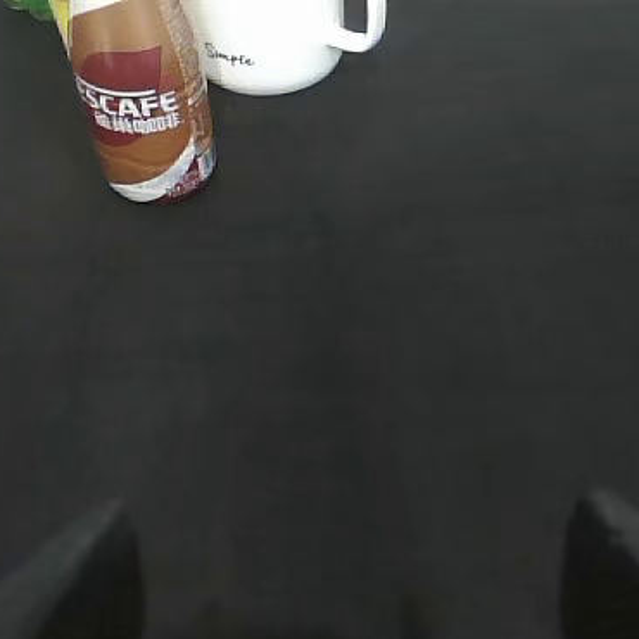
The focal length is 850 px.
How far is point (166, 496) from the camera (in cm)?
30.5
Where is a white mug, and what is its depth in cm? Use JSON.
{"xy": [272, 42], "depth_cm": 42.8}
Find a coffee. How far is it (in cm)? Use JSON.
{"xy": [144, 107], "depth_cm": 34.7}
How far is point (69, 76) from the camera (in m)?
0.446
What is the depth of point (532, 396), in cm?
32.9
